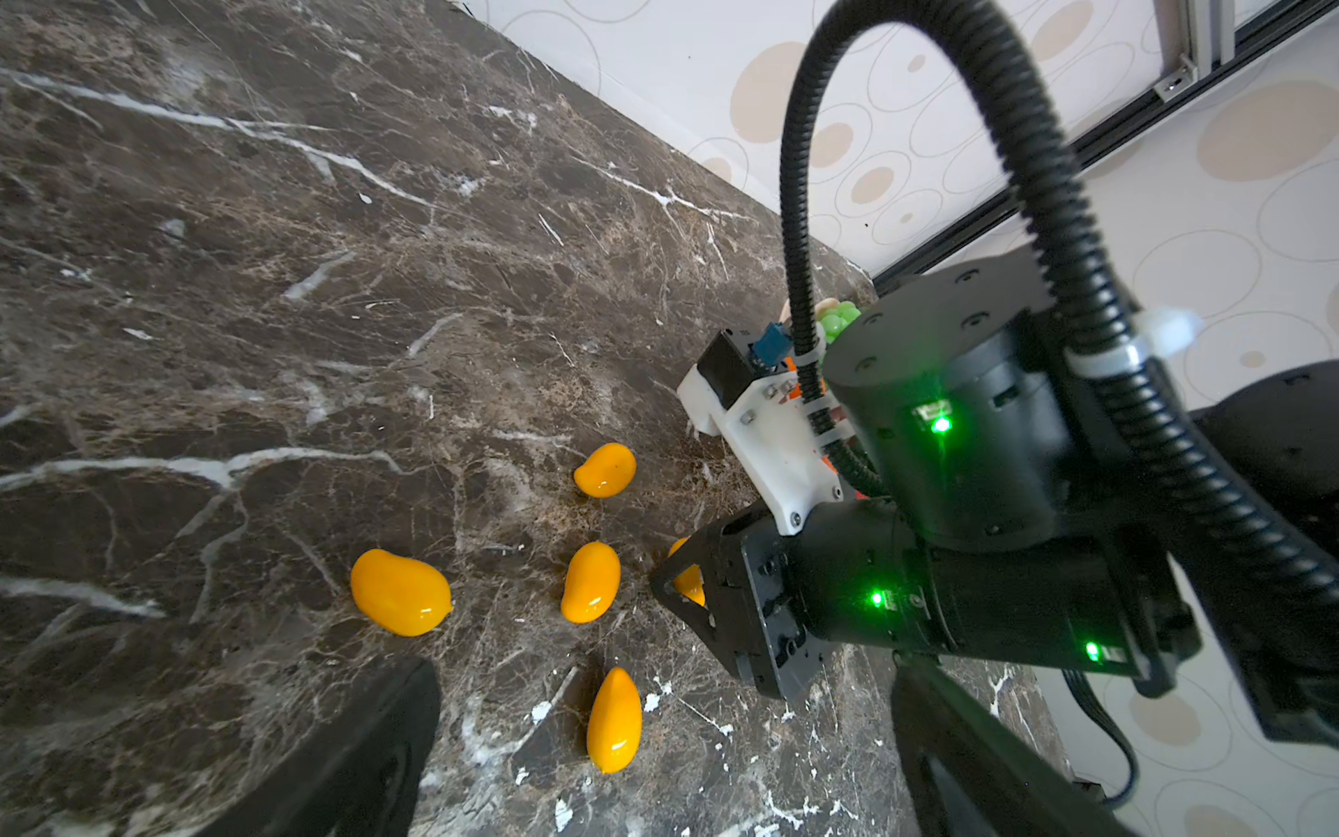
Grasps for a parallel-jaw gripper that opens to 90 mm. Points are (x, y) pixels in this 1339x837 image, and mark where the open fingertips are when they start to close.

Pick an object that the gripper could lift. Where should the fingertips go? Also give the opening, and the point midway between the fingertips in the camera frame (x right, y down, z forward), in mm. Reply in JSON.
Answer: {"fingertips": [[573, 444], [625, 508]], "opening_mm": 48, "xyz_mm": [-39, 33, 280]}

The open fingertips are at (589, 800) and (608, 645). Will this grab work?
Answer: Yes

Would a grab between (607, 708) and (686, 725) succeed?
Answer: No

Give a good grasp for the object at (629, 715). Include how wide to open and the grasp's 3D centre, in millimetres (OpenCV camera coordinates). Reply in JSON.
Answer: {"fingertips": [[558, 714], [647, 730]], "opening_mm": 51, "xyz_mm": [-29, 137, 226]}

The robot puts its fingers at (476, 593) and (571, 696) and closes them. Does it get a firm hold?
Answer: No

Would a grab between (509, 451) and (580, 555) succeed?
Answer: No

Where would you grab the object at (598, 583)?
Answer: [[543, 576], [621, 594]]

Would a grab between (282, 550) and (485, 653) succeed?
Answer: Yes

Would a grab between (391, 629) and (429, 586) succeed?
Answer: No

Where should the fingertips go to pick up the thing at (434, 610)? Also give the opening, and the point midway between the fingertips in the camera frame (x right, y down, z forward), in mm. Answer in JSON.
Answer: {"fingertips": [[353, 657], [433, 545]], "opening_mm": 47, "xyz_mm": [-110, 69, 192]}

